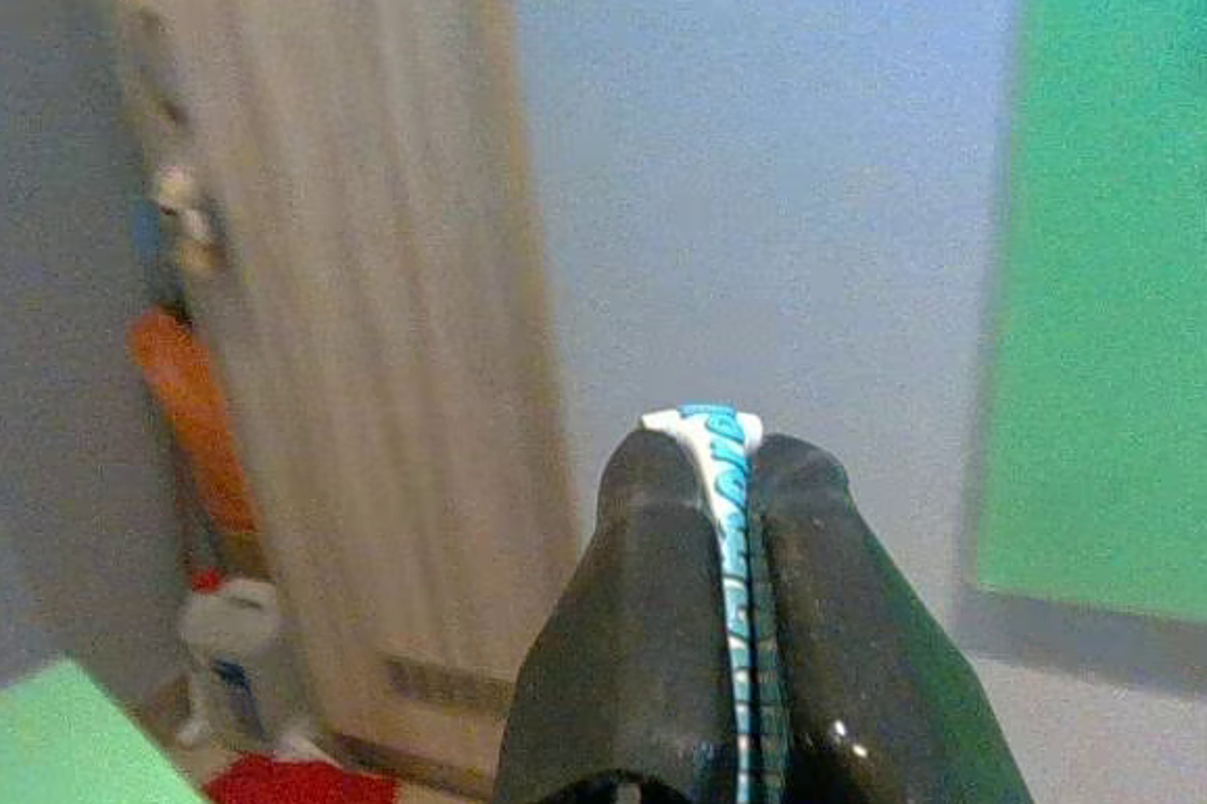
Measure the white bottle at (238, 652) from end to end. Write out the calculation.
Actual size ≈ 20.4 cm
Edge pixels: (219, 585), (268, 751)
Size in the image = √((268 − 219)² + (751 − 585)²) = 173 px
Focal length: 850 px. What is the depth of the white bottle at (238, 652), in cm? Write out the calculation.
Distance = focal length × actual size ÷ size in the image = 850 × 20.4 ÷ 173 = 100.2 cm
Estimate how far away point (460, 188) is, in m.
0.679
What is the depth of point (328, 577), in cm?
89.3
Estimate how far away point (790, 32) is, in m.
0.389
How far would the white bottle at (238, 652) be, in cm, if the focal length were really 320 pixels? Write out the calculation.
Distance = focal length × actual size ÷ size in the image = 320 × 20.4 ÷ 173 = 37.7 cm
